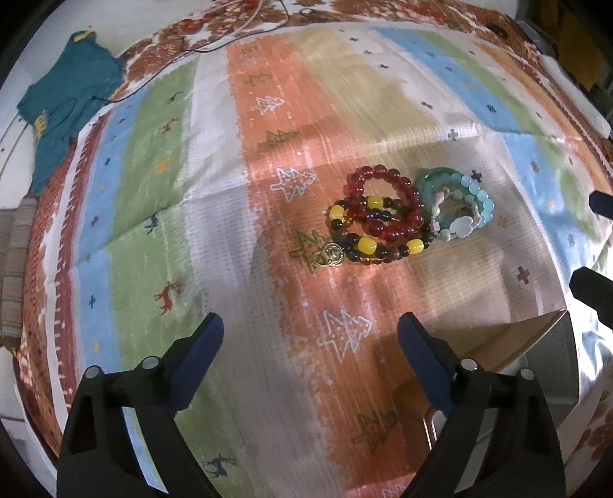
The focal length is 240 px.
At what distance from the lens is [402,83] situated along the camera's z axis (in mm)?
249

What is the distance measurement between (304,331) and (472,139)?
0.282 m

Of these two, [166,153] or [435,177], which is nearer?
[435,177]

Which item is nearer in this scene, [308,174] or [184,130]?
[308,174]

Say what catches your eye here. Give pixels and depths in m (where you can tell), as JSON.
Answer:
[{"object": "teal garment", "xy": [65, 104]}, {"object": "red bead bracelet", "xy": [383, 203]}, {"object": "gold charm", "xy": [328, 257], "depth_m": 0.184}]

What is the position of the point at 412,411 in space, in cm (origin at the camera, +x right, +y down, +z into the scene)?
(7.4, 11.6, 13.2)

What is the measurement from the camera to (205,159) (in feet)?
0.735

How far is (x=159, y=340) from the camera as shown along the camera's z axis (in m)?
0.168

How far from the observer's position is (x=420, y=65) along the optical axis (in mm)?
269

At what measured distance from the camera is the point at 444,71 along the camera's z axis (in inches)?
10.45

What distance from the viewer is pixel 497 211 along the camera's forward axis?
0.185 metres

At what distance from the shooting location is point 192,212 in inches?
7.88

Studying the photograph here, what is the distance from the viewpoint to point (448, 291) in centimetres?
17.1

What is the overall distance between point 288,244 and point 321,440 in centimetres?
15.6

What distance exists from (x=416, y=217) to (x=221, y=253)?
0.166 meters

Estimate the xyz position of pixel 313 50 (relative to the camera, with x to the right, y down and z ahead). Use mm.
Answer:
(4, -339, 288)

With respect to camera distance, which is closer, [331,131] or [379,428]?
[379,428]

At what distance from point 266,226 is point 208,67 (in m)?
0.362
